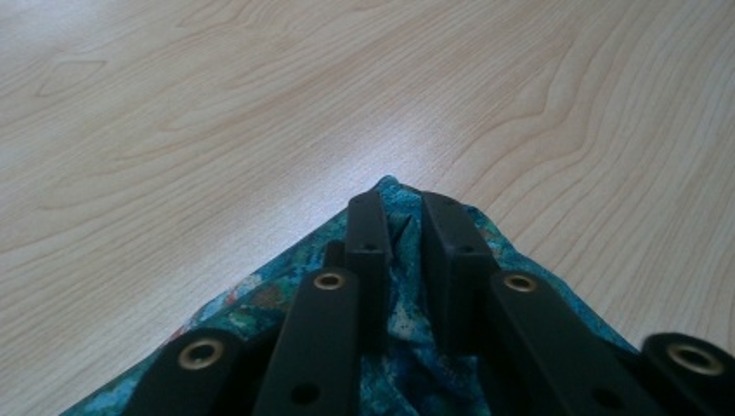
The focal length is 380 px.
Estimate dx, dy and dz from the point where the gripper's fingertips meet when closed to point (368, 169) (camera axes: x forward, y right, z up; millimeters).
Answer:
(50, -9, 24)

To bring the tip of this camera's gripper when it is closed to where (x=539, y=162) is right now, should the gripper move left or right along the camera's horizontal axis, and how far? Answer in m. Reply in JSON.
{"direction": "right", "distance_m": 0.070}

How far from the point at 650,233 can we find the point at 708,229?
2.8cm

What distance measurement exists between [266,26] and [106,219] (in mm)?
119

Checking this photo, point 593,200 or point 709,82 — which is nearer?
point 593,200

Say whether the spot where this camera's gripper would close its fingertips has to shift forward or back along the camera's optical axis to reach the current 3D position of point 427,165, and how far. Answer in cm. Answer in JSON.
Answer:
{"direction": "forward", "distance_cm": 5.3}

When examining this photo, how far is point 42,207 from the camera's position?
14.3 centimetres

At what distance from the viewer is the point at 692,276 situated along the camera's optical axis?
6.13 inches

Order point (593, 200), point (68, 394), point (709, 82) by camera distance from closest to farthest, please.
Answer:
point (68, 394)
point (593, 200)
point (709, 82)

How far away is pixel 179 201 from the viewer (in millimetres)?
149

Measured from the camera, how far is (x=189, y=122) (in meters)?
0.165

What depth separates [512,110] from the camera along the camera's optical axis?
184 millimetres

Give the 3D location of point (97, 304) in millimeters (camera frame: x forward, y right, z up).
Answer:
(131, -95, -34)

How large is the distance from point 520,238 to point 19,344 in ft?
0.605

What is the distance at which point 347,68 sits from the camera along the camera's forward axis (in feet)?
0.608

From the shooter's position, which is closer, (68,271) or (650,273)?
(68,271)

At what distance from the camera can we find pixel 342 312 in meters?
0.063

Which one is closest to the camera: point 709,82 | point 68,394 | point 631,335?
point 68,394

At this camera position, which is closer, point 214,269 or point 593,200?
point 214,269

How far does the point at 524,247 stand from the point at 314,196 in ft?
0.291

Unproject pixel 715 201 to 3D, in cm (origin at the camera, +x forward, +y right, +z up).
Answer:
(17.2, 16.1, 0.3)

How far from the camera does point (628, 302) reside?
0.148 metres

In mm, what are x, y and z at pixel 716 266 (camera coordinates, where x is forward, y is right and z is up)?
(159, 149, -25)

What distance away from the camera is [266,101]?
0.173 meters

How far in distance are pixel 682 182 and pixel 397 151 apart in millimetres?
135

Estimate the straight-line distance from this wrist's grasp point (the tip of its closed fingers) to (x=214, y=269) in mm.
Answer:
73

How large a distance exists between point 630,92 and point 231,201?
0.678 ft
